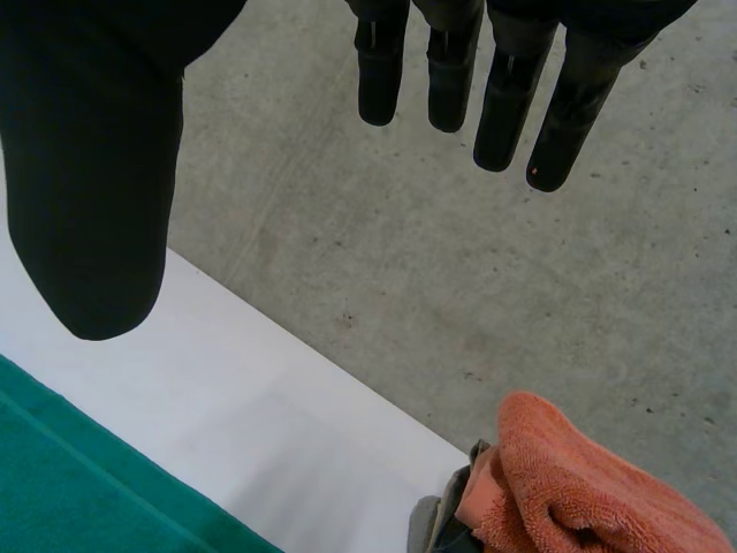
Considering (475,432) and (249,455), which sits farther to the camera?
(475,432)

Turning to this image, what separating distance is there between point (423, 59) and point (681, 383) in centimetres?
58.3

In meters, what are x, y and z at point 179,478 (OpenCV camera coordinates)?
(-0.147, 0.163, 0.357)

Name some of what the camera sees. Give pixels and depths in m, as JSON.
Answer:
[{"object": "orange cloth", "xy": [576, 490], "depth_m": 0.252}]

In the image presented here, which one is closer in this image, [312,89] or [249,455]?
[249,455]

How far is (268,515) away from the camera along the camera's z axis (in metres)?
0.374

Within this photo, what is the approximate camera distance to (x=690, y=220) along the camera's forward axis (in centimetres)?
59.9

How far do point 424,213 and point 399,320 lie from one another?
0.168 metres

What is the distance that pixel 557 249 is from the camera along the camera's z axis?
2.104 feet

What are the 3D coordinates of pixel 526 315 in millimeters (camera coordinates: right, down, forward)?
(236, 62, 659)

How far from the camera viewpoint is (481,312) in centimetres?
67.4

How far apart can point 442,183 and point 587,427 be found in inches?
16.26

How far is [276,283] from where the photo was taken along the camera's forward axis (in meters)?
0.746

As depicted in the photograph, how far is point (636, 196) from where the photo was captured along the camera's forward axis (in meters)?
0.611

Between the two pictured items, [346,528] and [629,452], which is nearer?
[346,528]

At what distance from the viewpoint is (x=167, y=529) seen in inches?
12.33

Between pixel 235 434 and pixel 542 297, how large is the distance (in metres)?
0.454

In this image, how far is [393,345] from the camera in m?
0.710
